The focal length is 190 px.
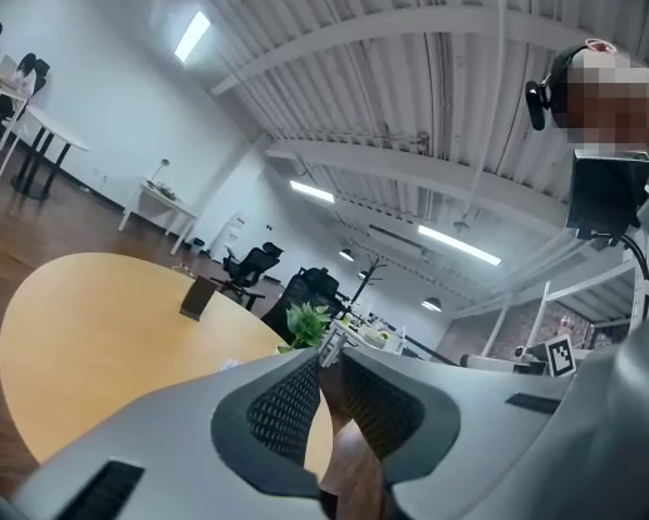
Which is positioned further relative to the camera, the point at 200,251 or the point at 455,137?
the point at 200,251

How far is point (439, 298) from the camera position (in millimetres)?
4916

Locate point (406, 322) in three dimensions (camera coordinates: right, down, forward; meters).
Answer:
(2.302, 1.790, 5.015)

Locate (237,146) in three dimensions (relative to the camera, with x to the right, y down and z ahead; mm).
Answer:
(-1847, -2378, 3419)

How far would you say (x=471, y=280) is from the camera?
410.2 centimetres

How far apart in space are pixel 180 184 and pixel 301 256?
3591 millimetres

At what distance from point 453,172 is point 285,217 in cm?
449.3

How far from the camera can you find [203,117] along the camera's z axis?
2635mm

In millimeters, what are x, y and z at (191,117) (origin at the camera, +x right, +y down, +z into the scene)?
(-2431, -2531, 2479)

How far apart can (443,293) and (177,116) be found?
24.368 feet

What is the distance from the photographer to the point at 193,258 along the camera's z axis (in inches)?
126.20

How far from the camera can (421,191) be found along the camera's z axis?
2.714m

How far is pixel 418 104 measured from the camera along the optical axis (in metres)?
1.438

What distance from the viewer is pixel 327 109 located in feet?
7.226

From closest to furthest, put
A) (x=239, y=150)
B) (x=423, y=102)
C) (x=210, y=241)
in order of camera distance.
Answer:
(x=423, y=102) < (x=239, y=150) < (x=210, y=241)

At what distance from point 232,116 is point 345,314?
4158 mm

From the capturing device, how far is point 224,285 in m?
2.950

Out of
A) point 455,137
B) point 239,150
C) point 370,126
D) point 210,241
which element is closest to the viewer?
point 455,137

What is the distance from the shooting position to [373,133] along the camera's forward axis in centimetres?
216.7

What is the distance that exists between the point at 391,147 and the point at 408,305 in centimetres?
431.3

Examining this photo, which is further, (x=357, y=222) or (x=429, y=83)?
(x=357, y=222)

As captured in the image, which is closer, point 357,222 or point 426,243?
point 426,243

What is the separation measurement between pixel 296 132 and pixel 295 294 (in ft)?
10.091
